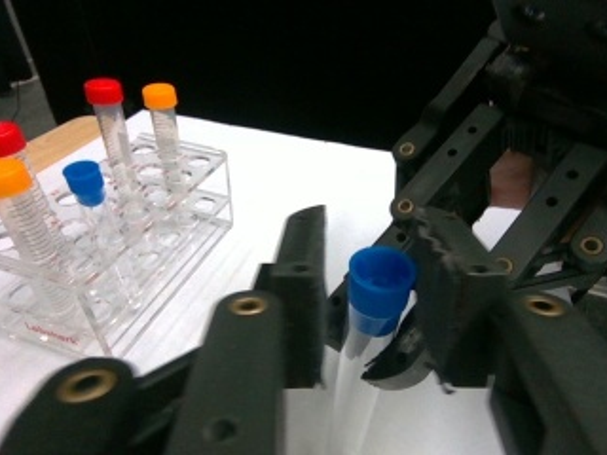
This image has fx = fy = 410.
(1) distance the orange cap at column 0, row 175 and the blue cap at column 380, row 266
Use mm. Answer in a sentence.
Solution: A straight line from the orange cap at column 0, row 175 to the blue cap at column 380, row 266 would be 186 mm long.
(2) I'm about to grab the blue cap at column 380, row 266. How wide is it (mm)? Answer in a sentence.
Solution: The blue cap at column 380, row 266 is approximately 15 mm in width.
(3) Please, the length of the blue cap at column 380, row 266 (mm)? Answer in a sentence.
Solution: Taking its longest dimension, the blue cap at column 380, row 266 measures about 23 mm.
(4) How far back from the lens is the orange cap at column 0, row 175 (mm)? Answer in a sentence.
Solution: The picture puts the orange cap at column 0, row 175 at a depth of 187 mm.
